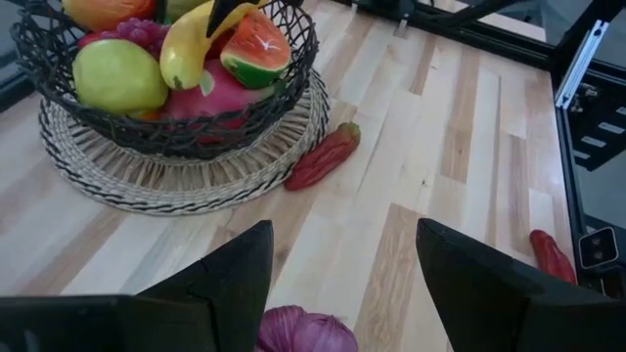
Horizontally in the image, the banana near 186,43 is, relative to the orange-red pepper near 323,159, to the left.
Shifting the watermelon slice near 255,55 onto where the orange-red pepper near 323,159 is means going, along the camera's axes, 7.3 centimetres to the right, 10.8 centimetres down and 5.7 centimetres forward.
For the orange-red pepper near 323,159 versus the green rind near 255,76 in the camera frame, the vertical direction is down.
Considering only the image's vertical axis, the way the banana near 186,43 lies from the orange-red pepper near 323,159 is up.
